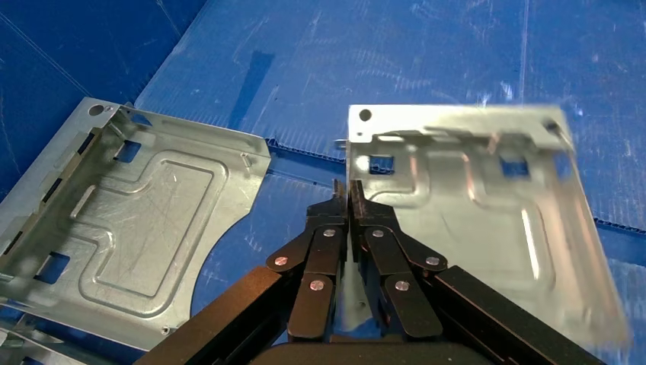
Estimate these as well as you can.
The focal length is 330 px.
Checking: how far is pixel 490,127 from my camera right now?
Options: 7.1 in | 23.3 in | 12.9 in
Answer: 7.1 in
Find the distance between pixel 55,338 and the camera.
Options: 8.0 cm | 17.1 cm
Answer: 17.1 cm
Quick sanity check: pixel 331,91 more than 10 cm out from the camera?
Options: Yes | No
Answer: Yes
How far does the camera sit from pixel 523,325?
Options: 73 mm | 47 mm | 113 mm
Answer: 73 mm
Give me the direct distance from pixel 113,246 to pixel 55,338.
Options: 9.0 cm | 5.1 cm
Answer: 5.1 cm
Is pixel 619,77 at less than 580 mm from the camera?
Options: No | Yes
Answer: Yes
